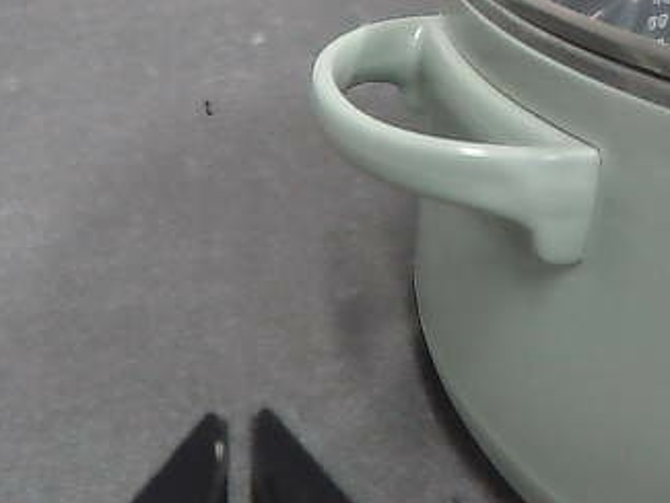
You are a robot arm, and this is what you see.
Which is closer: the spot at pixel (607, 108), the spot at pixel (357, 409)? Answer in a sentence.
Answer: That's the spot at pixel (607, 108).
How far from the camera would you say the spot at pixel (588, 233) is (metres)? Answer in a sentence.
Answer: It's 0.18 m away.
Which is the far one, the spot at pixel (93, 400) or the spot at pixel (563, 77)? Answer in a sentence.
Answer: The spot at pixel (93, 400), it's more distant.
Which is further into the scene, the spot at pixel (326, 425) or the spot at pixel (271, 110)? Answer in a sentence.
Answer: That's the spot at pixel (271, 110).
